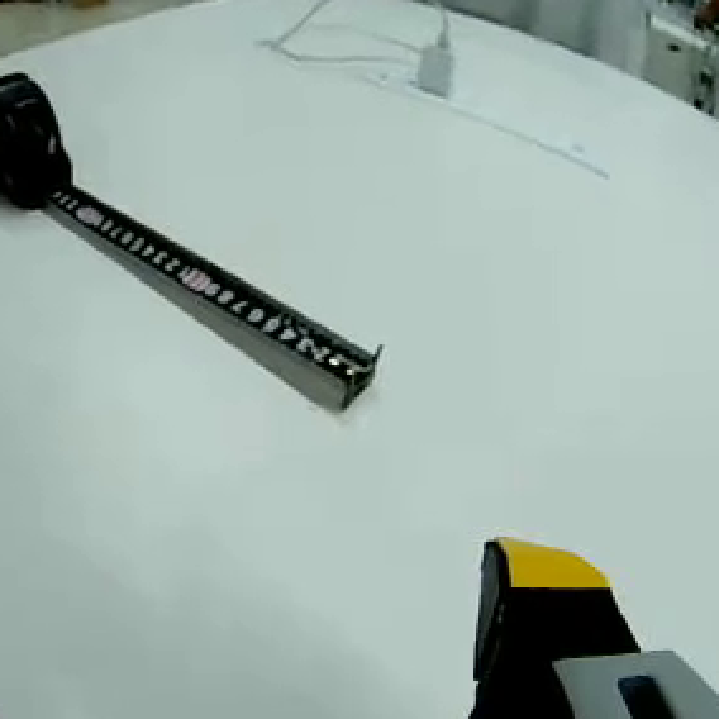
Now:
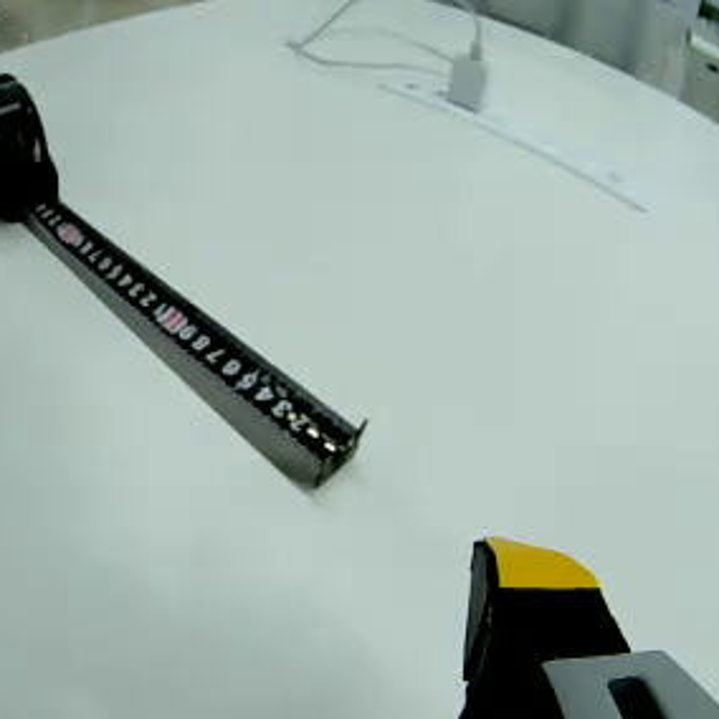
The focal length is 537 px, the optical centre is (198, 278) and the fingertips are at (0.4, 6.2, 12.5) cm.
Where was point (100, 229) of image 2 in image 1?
[118, 208]
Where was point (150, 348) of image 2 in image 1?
[177, 305]
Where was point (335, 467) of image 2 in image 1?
[358, 389]
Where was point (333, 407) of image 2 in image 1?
[350, 339]
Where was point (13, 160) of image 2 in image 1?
[29, 153]
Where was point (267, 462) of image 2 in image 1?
[294, 391]
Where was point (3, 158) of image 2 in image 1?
[19, 151]
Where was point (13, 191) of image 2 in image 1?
[30, 180]
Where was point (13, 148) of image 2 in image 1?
[31, 139]
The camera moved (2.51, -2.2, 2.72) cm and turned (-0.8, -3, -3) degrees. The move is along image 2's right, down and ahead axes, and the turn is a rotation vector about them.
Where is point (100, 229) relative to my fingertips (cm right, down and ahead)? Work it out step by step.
In image 1: (118, 208)
Lens distortion: small
Without the rotation = (118, 208) rotated by (0.8, 3, 3) degrees = (150, 197)
Shift in x = 150 - 100 = 50 px
Pixels from centre = 150 - 198 = -48 px
Depth = (focal length * move right - pixels from centre * move ahead) / shift = (537 * 2.51 - (-48) * 2.72) / 50 = (1347.87 - (-130.56)) / 50 = 1478.43 / 50 = 29.6 cm
Right of the camera = (x - centre x) * depth / focal length = (100 - 198) * 29.6 / 537 = -5.4 cm
Down from the camera = (y - centre y) * depth / focal length = (229 - 278) * 29.6 / 537 = -2.7 cm
From the fingertips = (right, down, depth) - fingertips = (-5.4, -2.7, 29.6) - (0.4, 6.2, 12.5) = (-5.8, -8.9, 17.1) cm
If I closed now, would that point be between the fingertips? no
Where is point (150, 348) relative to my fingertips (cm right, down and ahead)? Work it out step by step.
In image 1: (177, 305)
Lens distortion: small
Without the rotation = (177, 305) rotated by (0.8, 3, 3) degrees = (204, 297)
Shift in x = 204 - 150 = 54 px
Pixels from centre = 204 - 198 = 6 px
Depth = (focal length * move right - pixels from centre * move ahead) / shift = (537 * 2.51 - 6 * 2.72) / 54 = (1347.87 - 16.32) / 54 = 1331.55 / 54 = 24.7 cm
Right of the camera = (x - centre x) * depth / focal length = (150 - 198) * 24.7 / 537 = -2.2 cm
Down from the camera = (y - centre y) * depth / focal length = (348 - 278) * 24.7 / 537 = 3.2 cm
From the fingertips = (right, down, depth) - fingertips = (-2.2, 3.2, 24.7) - (0.4, 6.2, 12.5) = (-2.6, -3.0, 12.2) cm
If I closed now, would that point be between the fingertips? no
